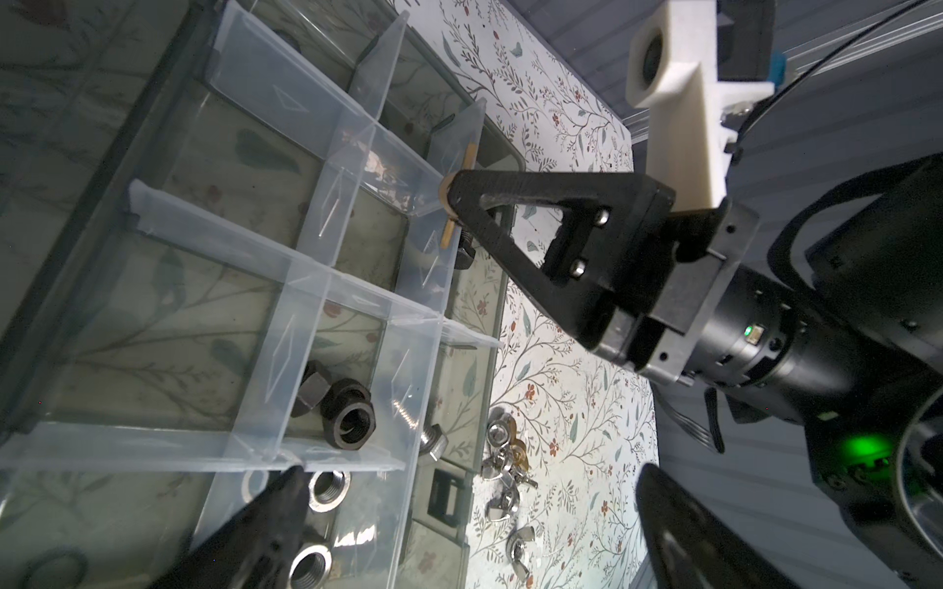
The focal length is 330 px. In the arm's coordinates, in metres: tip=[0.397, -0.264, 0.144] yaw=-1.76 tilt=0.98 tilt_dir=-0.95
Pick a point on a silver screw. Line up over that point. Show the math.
Silver screw: pixel (577, 268)
Going straight down, the gripper lands at: (299, 426)
Offset right in the image ≈ 0.055 m
Offset up in the image ≈ 0.068 m
Image right, in the arm's axes = (cos(yaw), sin(yaw)) = (cos(-1.76), sin(-1.76)) = (-0.188, -0.982)
Image up, in the arm's axes = (-sin(yaw), cos(yaw)) = (0.982, -0.188)
Move = offset right × image right + offset up × image up = 0.055 × (-0.188, -0.982) + 0.068 × (0.982, -0.188) = (0.056, -0.067) m
Goal = tip + move = (0.397, -0.264) + (0.056, -0.067) = (0.453, -0.331) m
Length of the move = √(0.056² + (-0.067)²) = 0.087 m
Lined up already (within 0.02 m)? 0.087 ≥ 0.02, so no
